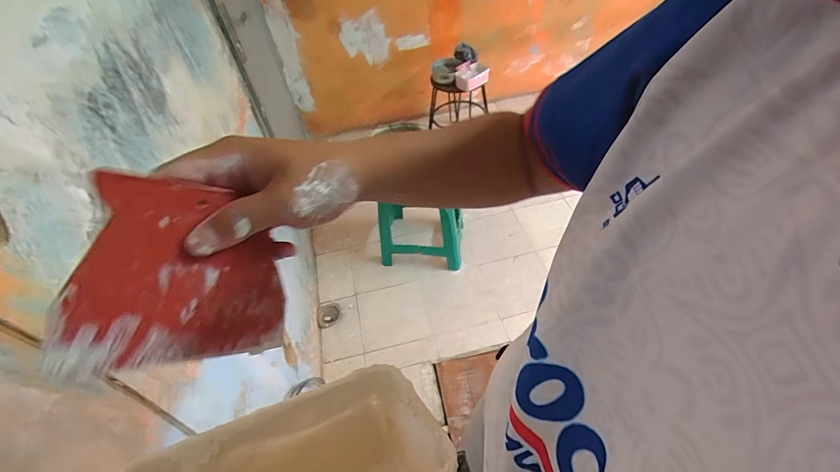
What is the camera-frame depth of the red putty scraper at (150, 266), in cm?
22.9
